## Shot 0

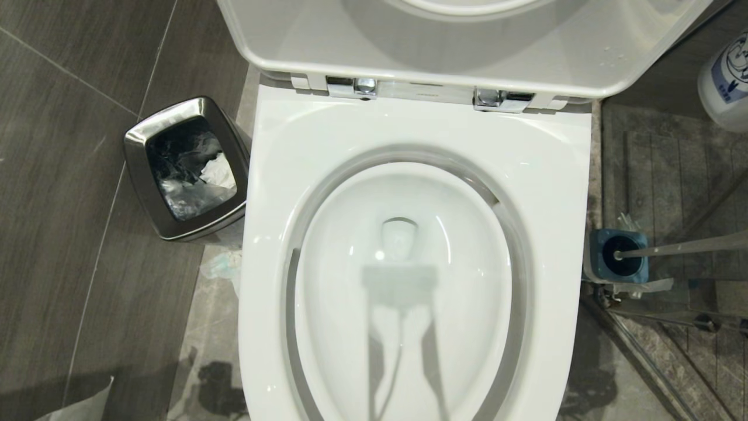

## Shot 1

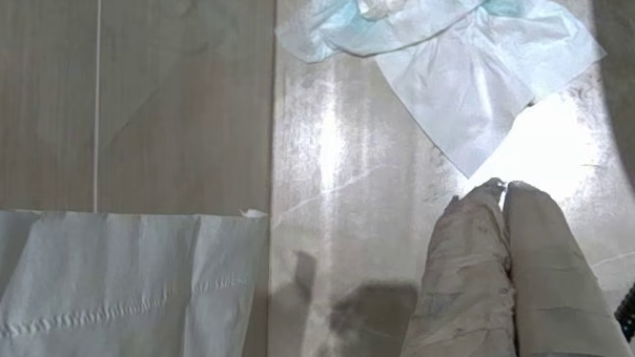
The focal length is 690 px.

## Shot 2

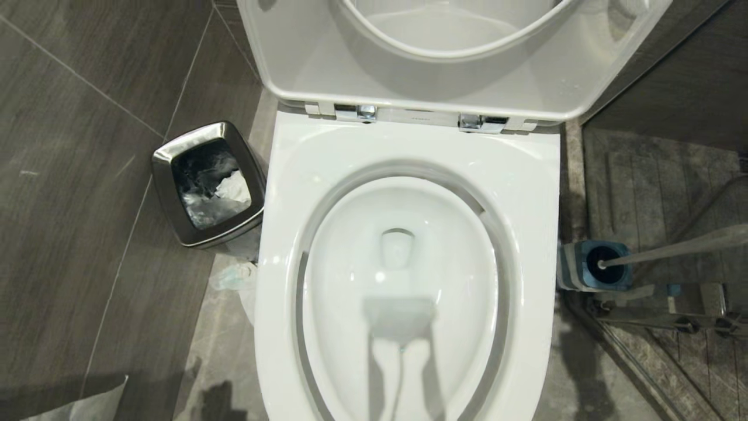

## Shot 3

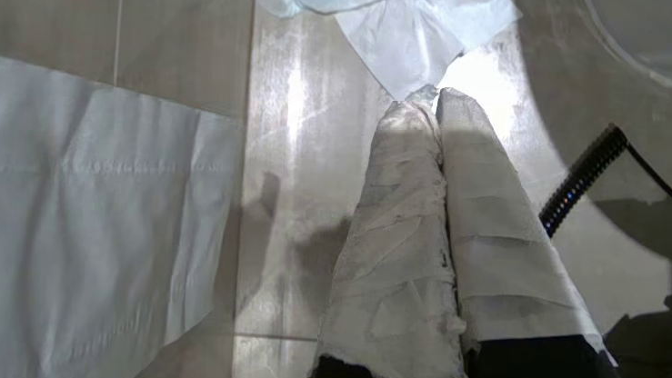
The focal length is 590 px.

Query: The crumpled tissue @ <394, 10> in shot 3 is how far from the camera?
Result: Approximately 62.1 cm.
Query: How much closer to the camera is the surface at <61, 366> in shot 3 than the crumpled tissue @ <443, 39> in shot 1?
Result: 42.9 cm.
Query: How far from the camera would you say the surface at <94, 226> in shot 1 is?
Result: Approximately 17.1 cm.
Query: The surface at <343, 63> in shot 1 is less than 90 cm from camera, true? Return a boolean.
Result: True
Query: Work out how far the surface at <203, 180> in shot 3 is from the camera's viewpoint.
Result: Approximately 26.3 cm.
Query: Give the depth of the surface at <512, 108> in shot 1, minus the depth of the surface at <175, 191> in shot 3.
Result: 35.2 cm.
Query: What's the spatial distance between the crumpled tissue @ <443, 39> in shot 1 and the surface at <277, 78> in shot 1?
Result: Approximately 15.2 cm.
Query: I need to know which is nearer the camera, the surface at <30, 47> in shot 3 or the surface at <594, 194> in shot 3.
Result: The surface at <30, 47> in shot 3.
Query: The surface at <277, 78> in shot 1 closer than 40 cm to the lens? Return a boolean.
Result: False
